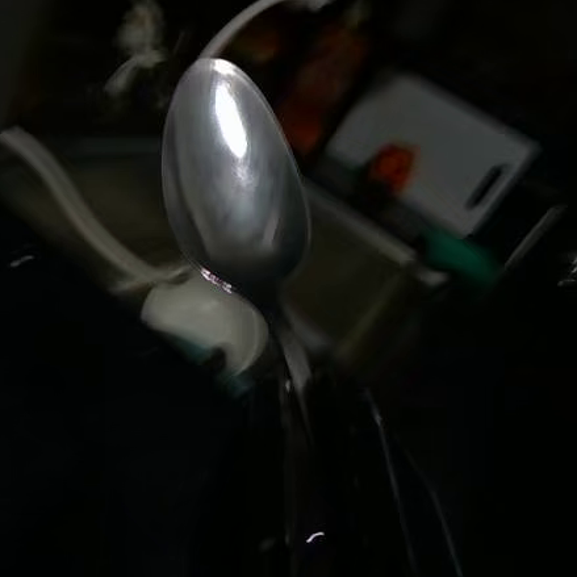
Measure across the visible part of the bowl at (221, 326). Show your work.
Real size: about 14.6 cm
Endpoints: (153, 288), (263, 349)
Size in pixels = sqrt((263 - 153)^2 + (349 - 288)^2) = 126 px
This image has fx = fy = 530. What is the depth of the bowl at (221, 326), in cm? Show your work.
Depth = focal length * real size / size in pixels = 530 * 14.6 / 126 = 61.4 cm
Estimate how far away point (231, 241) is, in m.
0.131
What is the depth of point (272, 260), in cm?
13.5
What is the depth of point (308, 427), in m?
0.089
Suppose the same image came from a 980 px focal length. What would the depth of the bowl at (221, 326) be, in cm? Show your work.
Depth = focal length * real size / size in pixels = 980 * 14.6 / 126 = 113.6 cm
